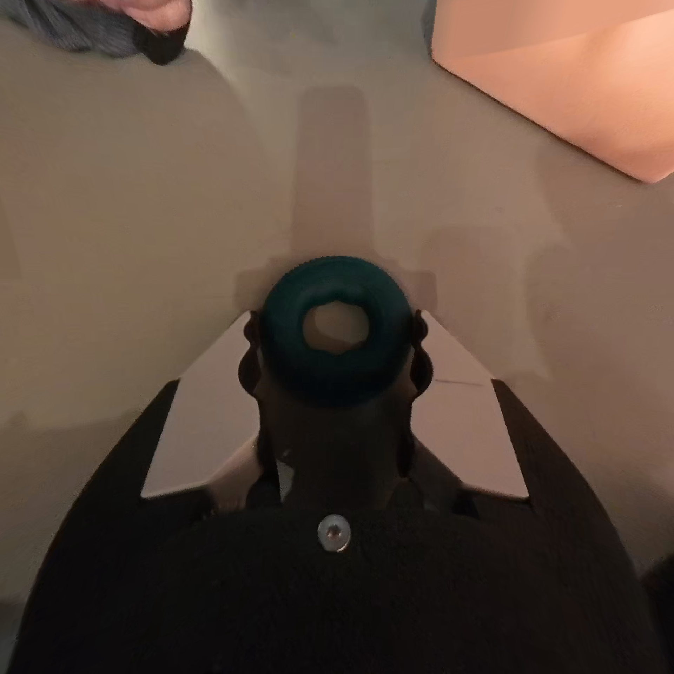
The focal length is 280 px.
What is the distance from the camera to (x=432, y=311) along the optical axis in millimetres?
153

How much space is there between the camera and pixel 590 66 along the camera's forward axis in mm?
148

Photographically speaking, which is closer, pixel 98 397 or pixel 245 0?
pixel 98 397

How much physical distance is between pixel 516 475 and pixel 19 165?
32.4 cm

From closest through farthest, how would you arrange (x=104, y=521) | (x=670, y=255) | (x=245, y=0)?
(x=104, y=521), (x=670, y=255), (x=245, y=0)

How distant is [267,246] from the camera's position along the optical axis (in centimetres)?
16.9

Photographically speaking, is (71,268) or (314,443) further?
(71,268)

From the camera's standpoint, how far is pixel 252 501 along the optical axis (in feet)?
0.190

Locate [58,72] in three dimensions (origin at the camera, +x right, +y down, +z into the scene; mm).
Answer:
(-215, -204, 218)

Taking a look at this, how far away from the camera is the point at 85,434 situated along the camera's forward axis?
0.142m

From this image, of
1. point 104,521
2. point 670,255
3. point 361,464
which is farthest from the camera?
point 670,255

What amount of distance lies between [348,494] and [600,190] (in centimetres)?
22.5

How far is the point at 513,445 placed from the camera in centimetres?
7.0

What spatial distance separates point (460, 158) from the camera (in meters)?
0.181

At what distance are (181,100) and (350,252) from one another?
0.176 m

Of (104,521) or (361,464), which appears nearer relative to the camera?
(104,521)

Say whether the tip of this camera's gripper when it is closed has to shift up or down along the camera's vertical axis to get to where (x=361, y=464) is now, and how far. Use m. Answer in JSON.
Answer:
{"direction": "down", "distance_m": 0.074}

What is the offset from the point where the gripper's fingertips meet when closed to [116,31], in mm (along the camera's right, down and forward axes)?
(-159, -207, 51)

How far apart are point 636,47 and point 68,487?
1.123 feet

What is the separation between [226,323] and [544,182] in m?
0.207

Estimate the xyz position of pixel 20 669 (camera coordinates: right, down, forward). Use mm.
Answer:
(-44, 47, 40)

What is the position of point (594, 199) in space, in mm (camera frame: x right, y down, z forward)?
(152, -82, 168)

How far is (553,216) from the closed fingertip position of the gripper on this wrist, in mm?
140

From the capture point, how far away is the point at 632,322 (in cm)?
14.6

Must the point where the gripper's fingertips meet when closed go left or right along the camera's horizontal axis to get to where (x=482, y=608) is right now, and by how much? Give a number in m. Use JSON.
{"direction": "right", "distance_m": 0.022}

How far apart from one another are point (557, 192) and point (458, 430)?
179 mm

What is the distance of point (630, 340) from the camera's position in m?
0.144
